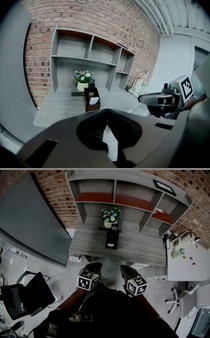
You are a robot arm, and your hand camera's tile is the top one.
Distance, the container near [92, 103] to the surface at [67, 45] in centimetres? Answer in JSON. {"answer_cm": 57}
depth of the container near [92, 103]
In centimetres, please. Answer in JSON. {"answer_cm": 34}
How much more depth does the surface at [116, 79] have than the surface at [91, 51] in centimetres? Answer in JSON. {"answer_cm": 31}
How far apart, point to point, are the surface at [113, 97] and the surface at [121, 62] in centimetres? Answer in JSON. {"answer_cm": 51}
